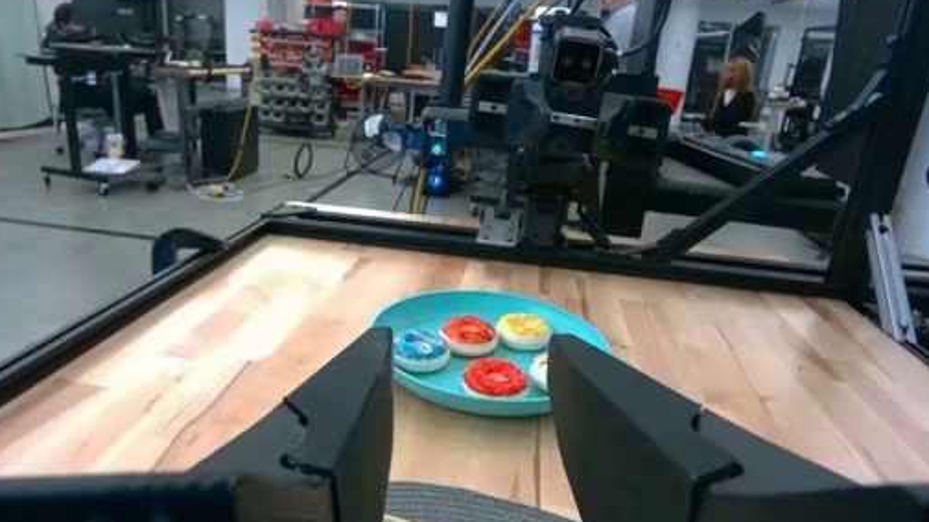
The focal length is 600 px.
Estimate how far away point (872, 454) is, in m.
0.393
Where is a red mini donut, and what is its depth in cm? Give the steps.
Location: (496, 379)
Endpoints: (463, 377), (526, 377)
Size in the image = 526 − 463 = 63 px
True size ≈ 4.5 cm
Depth = focal length × true size ÷ size in the image = 600 × 4.5 ÷ 63 = 42.9 cm
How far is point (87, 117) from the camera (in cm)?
375.5
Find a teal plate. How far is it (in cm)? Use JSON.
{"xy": [423, 312], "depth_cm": 52.3}
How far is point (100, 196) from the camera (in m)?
3.448
